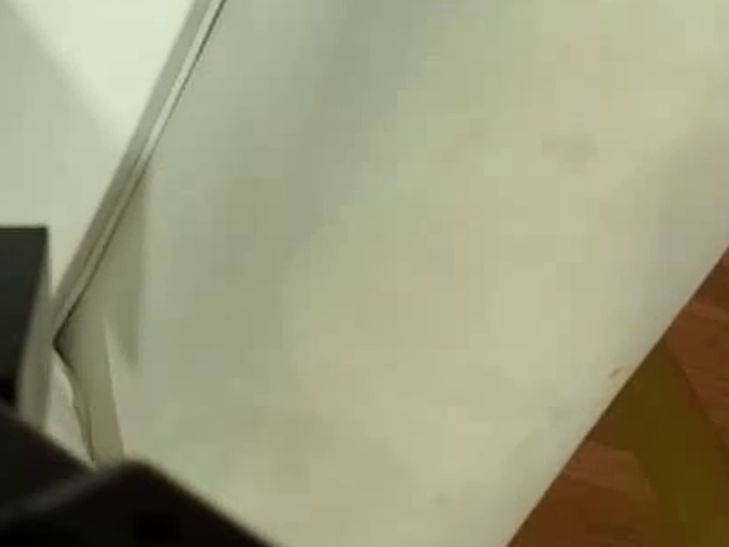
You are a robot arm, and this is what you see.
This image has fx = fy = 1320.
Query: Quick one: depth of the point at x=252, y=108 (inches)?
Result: 27.4
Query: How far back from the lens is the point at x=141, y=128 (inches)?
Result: 30.5
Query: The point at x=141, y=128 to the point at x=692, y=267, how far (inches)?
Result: 12.7
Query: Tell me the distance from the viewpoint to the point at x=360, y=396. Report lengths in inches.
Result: 26.0
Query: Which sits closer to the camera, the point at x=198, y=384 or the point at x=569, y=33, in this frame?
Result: point at x=569, y=33
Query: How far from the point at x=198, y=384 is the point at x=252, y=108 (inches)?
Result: 6.0
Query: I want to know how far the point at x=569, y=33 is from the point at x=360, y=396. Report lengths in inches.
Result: 8.1
